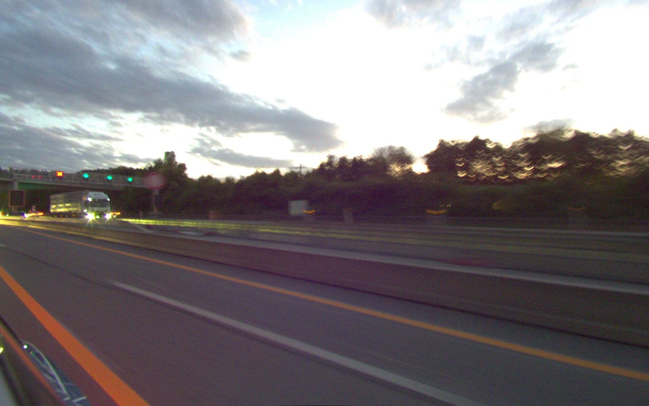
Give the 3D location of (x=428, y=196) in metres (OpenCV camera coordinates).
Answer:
(11.06, -0.57, 34.10)

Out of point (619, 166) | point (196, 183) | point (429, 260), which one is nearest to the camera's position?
point (429, 260)

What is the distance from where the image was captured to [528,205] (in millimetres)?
28202

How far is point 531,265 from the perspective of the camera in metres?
8.01

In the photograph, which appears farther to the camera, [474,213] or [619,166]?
[619,166]

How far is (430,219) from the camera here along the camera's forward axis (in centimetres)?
2967

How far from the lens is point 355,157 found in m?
62.3

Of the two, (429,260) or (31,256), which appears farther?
(31,256)

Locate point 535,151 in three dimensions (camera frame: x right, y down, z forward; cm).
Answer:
(2640, -595, 4114)

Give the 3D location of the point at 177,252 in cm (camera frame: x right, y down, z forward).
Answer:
(-430, 149, 1024)

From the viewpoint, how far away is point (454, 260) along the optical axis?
30.5ft

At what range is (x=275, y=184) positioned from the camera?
51232mm

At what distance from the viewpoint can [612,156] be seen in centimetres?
3891

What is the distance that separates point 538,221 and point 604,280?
2075 cm

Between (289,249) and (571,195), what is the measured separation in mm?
25708

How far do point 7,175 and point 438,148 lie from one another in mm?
75483

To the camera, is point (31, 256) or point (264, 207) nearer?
point (31, 256)

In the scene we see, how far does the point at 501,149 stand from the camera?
152 ft

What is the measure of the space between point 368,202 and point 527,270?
98.4 ft

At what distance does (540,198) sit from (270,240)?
23633 mm

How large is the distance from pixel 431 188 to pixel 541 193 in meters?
9.40

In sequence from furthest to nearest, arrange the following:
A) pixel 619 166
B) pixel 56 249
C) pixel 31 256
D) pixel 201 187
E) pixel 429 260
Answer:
pixel 201 187
pixel 619 166
pixel 56 249
pixel 31 256
pixel 429 260

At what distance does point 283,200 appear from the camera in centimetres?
4887
